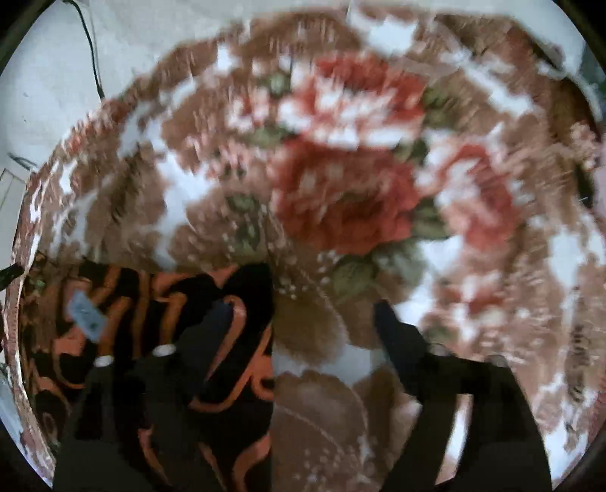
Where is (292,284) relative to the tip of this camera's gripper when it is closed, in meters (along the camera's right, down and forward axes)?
(-0.010, -0.005, 0.054)

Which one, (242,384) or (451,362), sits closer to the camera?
(451,362)

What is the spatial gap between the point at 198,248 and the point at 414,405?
232 mm

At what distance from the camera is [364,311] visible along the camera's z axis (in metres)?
0.165

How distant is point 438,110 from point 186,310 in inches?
13.28

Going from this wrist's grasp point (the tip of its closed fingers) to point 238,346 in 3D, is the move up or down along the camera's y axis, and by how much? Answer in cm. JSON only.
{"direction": "down", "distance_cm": 2.8}

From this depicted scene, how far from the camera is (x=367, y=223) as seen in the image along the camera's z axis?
0.627ft

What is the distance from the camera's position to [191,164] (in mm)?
252

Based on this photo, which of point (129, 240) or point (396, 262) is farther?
point (129, 240)

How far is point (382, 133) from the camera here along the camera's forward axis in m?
0.220

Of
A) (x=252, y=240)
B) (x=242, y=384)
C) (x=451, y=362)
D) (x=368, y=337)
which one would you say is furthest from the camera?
(x=252, y=240)

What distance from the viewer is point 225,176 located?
0.238 metres

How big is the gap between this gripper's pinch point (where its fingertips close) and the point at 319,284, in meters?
0.052

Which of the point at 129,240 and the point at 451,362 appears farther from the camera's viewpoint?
the point at 129,240

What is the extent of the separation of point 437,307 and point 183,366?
17.1 cm

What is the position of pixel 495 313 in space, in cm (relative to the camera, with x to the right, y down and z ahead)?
(16.4, 5.9, 14.0)

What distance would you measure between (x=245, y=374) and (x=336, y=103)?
0.285m

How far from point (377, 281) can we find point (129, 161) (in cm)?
40.2

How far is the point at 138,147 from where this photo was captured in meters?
0.289

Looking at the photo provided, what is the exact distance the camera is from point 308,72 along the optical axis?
0.250m

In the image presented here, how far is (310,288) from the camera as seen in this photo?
17.9cm

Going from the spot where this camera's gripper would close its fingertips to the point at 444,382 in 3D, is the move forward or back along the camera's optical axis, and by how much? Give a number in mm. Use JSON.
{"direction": "back", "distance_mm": 71}

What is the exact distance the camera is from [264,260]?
0.638 ft

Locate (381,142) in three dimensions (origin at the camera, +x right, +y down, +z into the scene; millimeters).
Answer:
(83, -107, 217)

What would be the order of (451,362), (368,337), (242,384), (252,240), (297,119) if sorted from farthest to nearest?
(297,119) → (252,240) → (368,337) → (242,384) → (451,362)

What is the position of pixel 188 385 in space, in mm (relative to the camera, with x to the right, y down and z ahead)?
(-40, 48, 62)

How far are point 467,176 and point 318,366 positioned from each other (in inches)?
9.04
